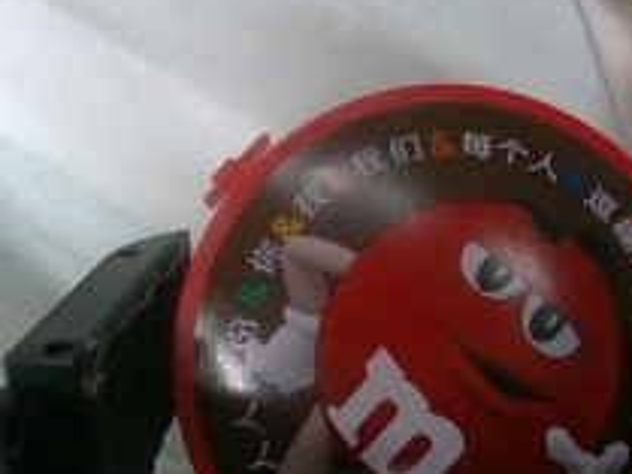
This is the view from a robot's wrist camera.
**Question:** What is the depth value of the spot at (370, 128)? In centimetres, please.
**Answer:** 7.6 cm, roughly.

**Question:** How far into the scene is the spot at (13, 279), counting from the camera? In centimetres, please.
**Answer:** Roughly 14.5 cm.

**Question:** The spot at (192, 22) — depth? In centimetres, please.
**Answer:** It's about 15.4 cm away.

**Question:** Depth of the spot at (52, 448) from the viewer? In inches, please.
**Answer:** Maybe 2.7 in.

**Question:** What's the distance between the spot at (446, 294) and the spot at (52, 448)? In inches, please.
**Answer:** Around 1.8 in, point to point.

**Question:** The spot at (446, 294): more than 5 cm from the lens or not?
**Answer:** Yes

